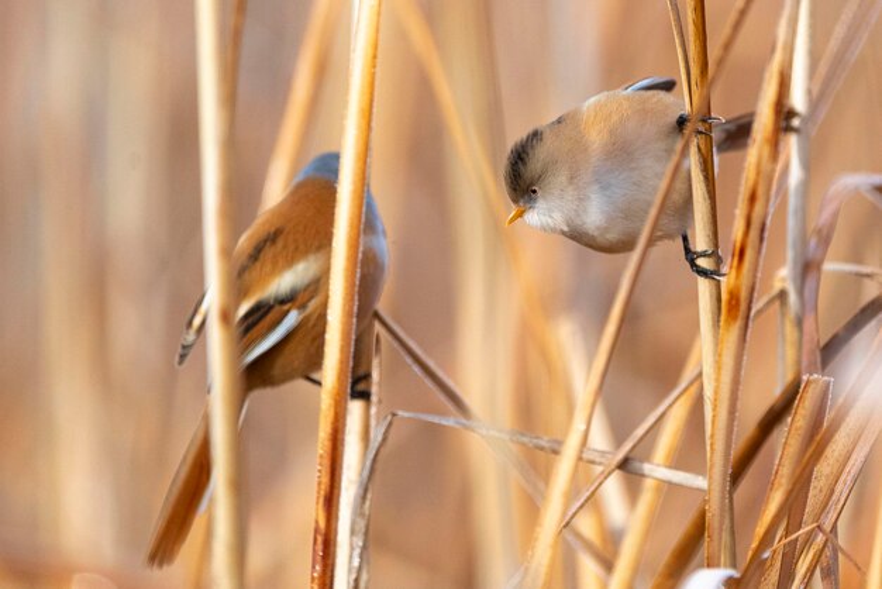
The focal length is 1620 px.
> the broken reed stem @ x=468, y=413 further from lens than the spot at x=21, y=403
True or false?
false
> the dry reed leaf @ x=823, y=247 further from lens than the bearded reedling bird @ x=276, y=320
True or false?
false
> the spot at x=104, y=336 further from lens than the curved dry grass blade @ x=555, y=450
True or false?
true
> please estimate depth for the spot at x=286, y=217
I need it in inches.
23.5 in
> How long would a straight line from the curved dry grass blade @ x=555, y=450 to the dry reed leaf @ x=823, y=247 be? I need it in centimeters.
9.3 cm
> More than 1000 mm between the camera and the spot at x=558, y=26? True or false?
false
